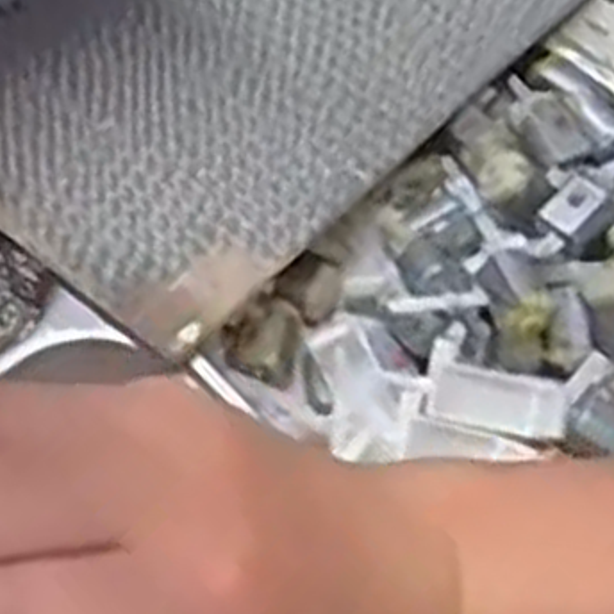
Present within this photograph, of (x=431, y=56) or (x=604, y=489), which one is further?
(x=431, y=56)

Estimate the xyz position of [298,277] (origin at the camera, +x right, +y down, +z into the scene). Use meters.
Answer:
(-0.003, -0.010, 0.458)

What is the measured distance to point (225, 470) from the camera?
9.87 inches

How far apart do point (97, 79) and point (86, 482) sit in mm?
245

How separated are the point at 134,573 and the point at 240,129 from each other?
0.807ft

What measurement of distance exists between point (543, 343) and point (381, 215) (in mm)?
72

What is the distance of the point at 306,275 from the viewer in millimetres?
459

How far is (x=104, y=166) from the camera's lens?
44.2 centimetres

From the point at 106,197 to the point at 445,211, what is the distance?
0.377 feet

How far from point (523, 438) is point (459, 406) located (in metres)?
0.021

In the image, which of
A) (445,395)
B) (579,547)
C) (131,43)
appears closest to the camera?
(579,547)

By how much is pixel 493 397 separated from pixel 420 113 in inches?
4.37

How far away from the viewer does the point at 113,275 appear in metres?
0.420

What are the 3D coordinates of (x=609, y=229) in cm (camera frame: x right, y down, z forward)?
(9.8, -2.5, 44.7)

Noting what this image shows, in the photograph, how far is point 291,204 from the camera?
1.452 ft

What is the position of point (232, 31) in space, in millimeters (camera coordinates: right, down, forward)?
(-27, -101, 492)

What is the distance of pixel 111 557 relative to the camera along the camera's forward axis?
240 mm

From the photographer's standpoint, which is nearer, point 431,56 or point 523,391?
point 523,391

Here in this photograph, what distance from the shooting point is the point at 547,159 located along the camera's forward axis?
1.525ft

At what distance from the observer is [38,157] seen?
44.0 cm

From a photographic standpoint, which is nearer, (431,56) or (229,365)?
(229,365)

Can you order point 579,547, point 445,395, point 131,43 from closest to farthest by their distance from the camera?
point 579,547
point 445,395
point 131,43

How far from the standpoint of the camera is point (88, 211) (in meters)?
0.431
